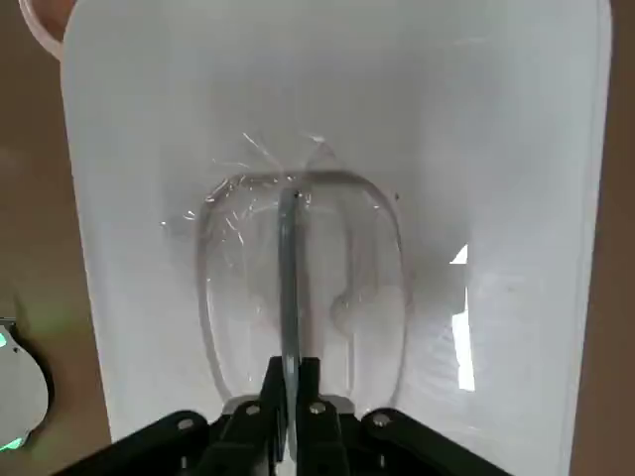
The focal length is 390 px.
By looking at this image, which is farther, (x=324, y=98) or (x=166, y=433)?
(x=324, y=98)

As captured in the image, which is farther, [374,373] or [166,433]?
[374,373]

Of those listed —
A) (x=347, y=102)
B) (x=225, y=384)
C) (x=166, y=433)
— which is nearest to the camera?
(x=166, y=433)

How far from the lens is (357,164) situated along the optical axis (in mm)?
165

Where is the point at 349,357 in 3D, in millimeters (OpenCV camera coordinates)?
(14, 52, 170)

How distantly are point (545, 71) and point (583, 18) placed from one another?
23 millimetres

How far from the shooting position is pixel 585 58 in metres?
0.144

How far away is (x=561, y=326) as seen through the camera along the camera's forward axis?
0.163m

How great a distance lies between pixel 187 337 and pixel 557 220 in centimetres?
17.5

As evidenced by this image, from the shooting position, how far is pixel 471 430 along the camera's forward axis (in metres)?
0.172

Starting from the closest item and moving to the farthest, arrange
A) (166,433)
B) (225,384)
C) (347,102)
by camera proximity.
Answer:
(166,433) < (347,102) < (225,384)

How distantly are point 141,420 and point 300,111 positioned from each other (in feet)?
0.584

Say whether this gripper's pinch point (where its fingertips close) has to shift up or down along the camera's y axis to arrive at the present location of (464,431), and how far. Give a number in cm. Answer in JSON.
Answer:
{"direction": "down", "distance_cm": 3.3}

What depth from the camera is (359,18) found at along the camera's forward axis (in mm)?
152

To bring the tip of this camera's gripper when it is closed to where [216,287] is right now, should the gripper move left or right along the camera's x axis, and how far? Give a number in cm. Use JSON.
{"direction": "left", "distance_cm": 4.0}

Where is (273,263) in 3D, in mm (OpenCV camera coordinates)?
(-20, 10, 167)

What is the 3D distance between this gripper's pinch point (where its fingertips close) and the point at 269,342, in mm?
24

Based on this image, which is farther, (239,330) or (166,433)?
(239,330)

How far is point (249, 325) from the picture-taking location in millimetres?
179

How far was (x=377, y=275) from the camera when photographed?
16.5cm

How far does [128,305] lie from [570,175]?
0.210 meters

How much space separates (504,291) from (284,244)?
3.74 inches

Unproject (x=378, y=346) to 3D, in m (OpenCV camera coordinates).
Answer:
(0.026, 0.047, 0.169)

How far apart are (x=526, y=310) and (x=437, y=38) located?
0.383 feet

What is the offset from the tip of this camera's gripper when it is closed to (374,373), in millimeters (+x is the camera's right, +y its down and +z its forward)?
(33, 5, 15)

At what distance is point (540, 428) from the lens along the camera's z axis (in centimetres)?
17.1

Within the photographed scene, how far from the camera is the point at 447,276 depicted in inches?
6.41
